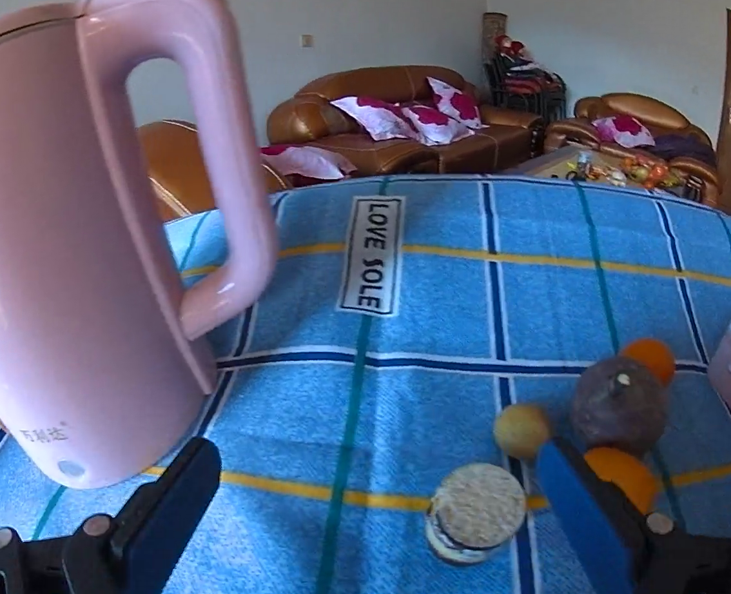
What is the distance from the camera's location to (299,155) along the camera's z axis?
4.040 feet

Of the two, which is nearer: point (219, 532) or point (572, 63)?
point (219, 532)

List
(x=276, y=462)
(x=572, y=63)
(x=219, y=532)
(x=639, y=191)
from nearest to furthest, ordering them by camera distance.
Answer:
(x=219, y=532)
(x=276, y=462)
(x=639, y=191)
(x=572, y=63)

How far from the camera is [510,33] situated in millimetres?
3323

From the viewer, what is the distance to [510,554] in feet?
0.393

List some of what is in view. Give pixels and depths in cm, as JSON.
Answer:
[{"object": "blue checked cloth", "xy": [422, 289], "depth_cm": 23.2}, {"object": "tall pink kettle", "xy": [54, 249], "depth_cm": 11.2}, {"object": "small yellow fruit", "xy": [521, 429], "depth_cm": 15.0}, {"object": "round crumbly cake", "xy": [476, 523], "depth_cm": 11.0}, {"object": "purple-brown fruit", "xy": [617, 411], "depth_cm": 13.2}]

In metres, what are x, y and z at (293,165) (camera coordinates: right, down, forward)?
(-0.230, -0.423, 1.204)

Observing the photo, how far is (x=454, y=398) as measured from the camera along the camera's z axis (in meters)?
0.185

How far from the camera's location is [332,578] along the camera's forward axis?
0.116 metres

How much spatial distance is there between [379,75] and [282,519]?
9.090 feet

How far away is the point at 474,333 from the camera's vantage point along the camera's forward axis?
0.215 m

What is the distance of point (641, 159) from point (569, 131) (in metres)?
1.238

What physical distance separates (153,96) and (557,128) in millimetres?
2885

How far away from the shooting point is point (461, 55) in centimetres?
326.7

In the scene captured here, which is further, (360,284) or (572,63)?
(572,63)

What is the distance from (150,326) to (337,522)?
4.63 inches

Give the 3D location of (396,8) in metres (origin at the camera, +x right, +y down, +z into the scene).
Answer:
(0.218, -2.303, 2.519)

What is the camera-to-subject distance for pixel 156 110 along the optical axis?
1.645m
